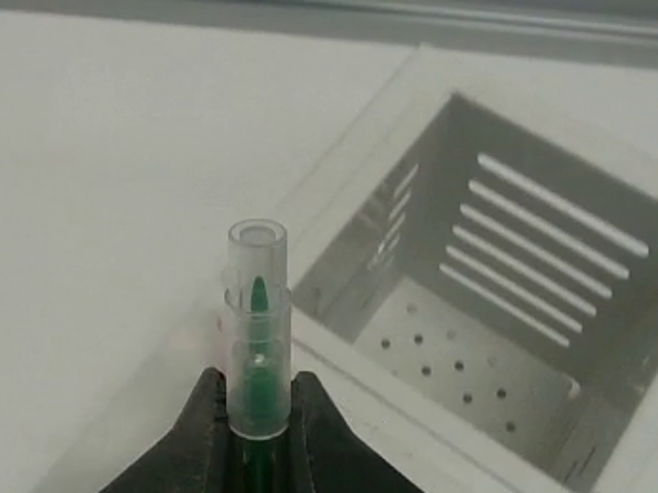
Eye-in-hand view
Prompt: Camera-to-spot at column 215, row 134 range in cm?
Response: 34.9

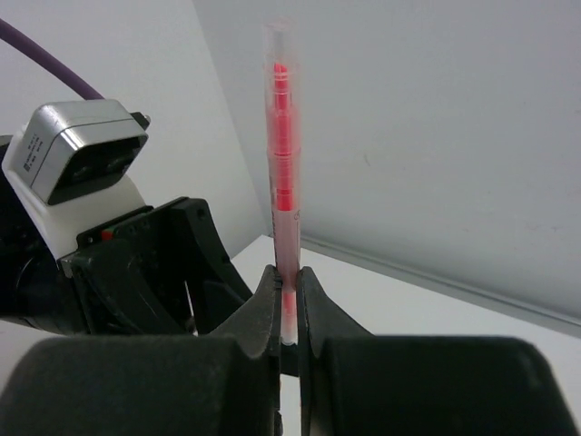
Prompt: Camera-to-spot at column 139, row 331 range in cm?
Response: 15.8

